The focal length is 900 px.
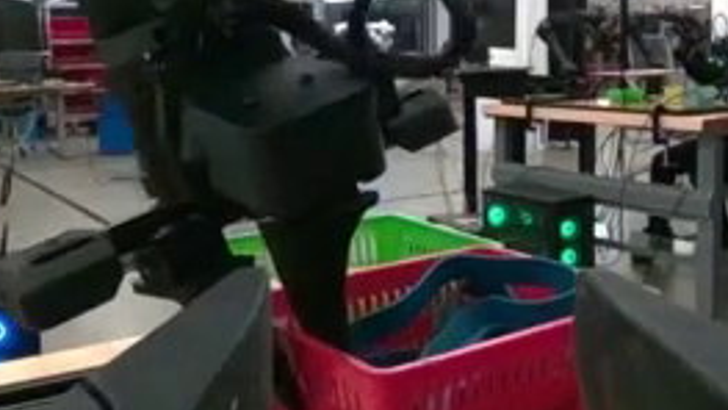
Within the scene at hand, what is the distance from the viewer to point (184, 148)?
0.360m

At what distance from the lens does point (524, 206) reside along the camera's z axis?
3.662 metres

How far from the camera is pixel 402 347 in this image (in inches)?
15.69

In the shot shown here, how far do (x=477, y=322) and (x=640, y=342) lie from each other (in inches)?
12.66

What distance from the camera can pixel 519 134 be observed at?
4.045 metres

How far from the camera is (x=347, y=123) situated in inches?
13.26

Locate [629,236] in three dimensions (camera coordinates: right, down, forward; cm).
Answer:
(116.5, 13.4, 398.7)

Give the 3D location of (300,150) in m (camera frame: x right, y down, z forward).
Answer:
(-0.024, -0.020, 0.333)

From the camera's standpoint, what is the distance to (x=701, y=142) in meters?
3.273

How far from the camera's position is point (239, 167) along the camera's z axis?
340 millimetres

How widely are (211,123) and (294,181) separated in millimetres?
39

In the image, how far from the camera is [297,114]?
32.9 centimetres

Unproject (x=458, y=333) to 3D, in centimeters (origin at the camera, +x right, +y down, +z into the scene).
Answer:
(4.1, 5.6, 40.4)

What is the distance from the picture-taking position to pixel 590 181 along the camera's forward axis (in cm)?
364.2
